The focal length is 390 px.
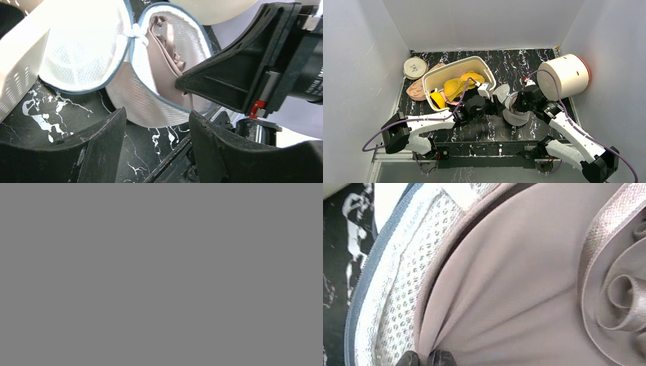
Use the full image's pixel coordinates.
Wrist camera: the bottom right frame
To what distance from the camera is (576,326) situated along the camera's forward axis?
0.16 metres

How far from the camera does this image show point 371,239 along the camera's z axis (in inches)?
12.01

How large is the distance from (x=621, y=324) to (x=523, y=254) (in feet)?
0.16

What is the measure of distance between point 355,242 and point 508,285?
197 mm

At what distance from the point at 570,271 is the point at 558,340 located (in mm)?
28

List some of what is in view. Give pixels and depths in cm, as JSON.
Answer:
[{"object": "bra", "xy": [515, 300], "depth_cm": 15.2}]

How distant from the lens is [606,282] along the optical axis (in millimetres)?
159

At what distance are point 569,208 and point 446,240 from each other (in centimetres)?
4.8

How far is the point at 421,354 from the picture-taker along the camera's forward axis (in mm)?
137

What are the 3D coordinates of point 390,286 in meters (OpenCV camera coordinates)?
(-0.038, 0.005, 0.156)

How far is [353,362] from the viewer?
0.514 feet

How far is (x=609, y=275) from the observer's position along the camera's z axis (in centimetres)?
15.8

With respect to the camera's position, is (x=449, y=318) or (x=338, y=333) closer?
(x=449, y=318)

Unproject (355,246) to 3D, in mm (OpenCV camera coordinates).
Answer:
(-104, -23, 310)

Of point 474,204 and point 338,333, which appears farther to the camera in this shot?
point 338,333

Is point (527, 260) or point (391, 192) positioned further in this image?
point (391, 192)

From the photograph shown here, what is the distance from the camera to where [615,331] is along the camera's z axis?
0.16 m

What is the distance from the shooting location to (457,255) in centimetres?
14.2
